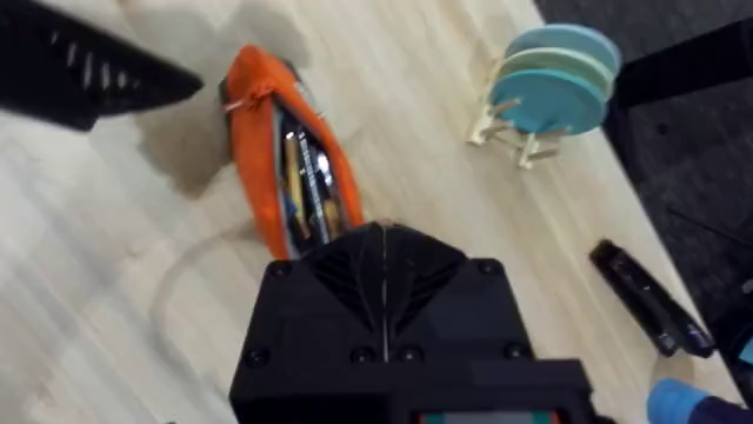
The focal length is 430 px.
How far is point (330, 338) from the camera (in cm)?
13.3
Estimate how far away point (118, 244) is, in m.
0.398
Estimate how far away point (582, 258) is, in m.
0.539
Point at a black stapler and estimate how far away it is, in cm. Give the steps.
Pixel: (647, 299)
Edges: (593, 251), (698, 356)
Apparent size = sqrt((698 - 593)**2 + (356 - 251)**2) = 148 px
Actual size ~ 17.4 cm
Distance = focal length * actual size / apparent size = 430 * 17.4 / 148 = 50.6 cm
